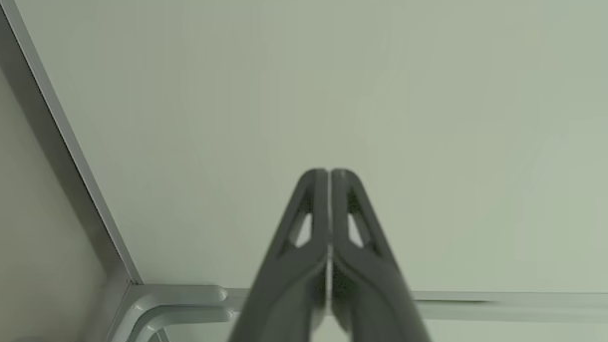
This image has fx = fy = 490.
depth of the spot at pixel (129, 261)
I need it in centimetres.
85.4 cm.

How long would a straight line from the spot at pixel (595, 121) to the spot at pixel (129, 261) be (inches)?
29.4 in.

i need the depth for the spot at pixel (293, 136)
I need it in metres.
0.654 m.

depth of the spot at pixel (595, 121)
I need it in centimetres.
57.8 cm.

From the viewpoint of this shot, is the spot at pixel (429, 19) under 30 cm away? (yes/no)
No.

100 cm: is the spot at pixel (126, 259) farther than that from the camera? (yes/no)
No.

